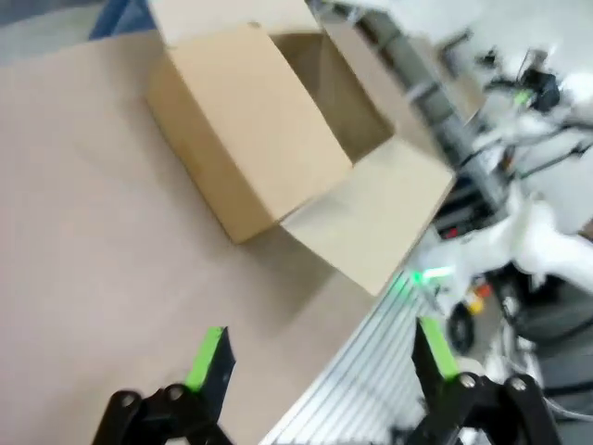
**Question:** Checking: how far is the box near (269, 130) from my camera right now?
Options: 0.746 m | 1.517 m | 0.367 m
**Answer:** 0.367 m

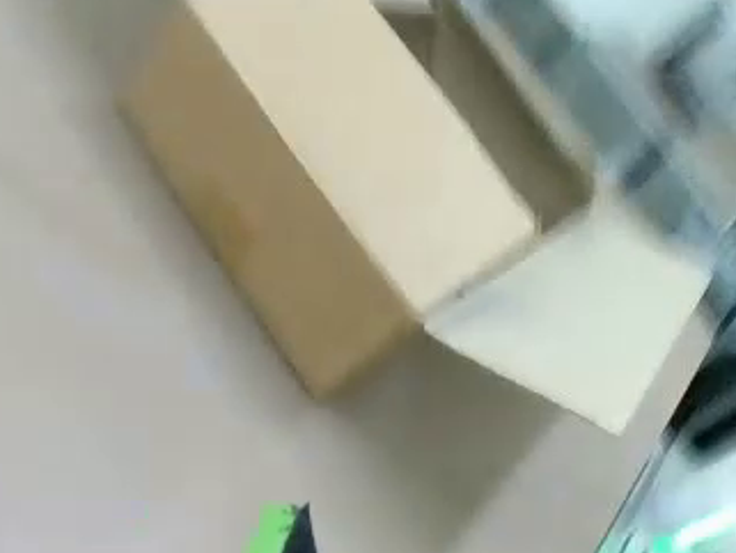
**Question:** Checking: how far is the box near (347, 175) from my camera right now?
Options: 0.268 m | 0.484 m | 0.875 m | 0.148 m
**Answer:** 0.484 m

